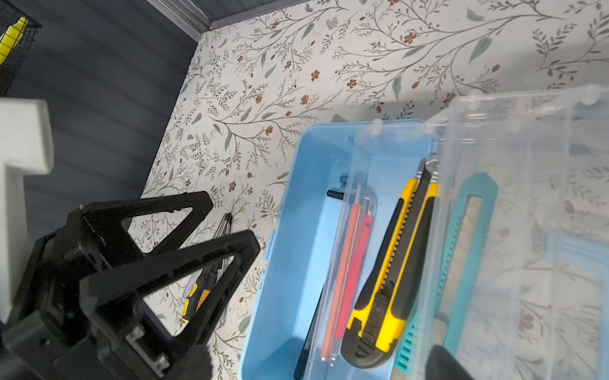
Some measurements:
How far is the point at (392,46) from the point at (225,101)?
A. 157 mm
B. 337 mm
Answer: B
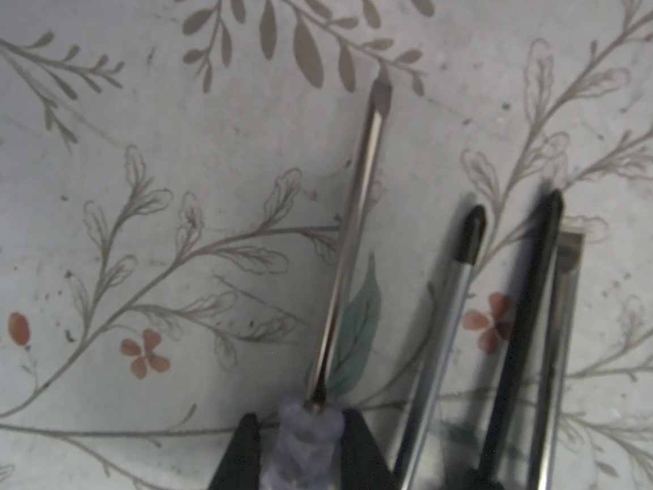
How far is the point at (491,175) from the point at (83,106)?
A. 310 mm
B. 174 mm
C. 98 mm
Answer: C
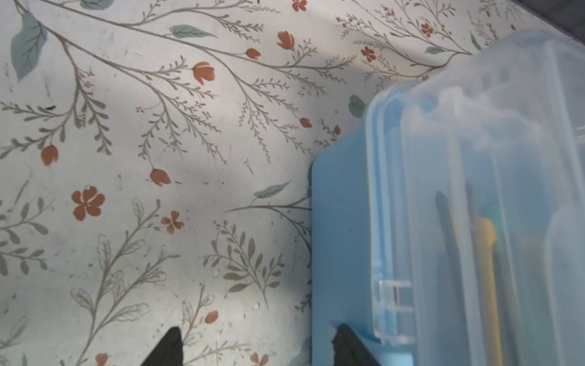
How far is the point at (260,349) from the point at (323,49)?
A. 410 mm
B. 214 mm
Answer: B
